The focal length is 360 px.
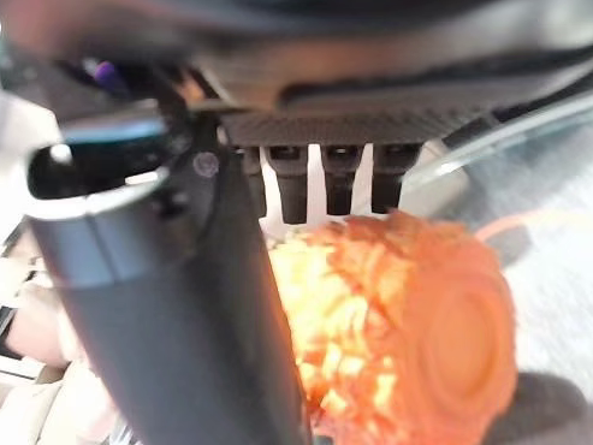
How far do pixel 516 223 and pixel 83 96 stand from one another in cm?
20.4

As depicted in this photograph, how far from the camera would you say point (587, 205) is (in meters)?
0.165

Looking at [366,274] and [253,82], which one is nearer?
[253,82]

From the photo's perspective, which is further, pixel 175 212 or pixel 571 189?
pixel 571 189

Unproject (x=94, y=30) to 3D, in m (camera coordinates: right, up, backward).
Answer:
(-0.026, 0.025, -0.049)

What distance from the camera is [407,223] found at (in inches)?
4.52

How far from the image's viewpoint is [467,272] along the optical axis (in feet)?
0.360

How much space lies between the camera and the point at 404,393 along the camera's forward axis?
0.319 feet

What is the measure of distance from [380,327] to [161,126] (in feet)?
0.241

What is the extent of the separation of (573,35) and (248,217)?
0.183 ft

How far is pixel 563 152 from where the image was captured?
0.189 metres

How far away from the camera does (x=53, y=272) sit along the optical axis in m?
0.058

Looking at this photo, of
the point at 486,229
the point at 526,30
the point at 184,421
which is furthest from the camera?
the point at 486,229

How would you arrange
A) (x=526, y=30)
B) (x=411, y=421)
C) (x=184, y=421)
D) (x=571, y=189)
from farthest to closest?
(x=571, y=189) > (x=411, y=421) > (x=184, y=421) > (x=526, y=30)

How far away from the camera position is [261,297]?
72 mm

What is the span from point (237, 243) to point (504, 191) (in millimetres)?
195

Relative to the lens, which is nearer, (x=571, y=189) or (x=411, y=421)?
(x=411, y=421)

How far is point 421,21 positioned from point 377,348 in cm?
7.8

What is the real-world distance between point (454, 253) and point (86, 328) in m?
0.097

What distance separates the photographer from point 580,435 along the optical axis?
0.126 meters

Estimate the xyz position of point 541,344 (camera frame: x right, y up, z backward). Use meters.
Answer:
(0.107, -0.053, -0.153)

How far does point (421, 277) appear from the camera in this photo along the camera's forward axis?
10.2 centimetres

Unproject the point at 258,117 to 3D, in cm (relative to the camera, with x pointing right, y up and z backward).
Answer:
(-0.7, 1.9, -6.7)
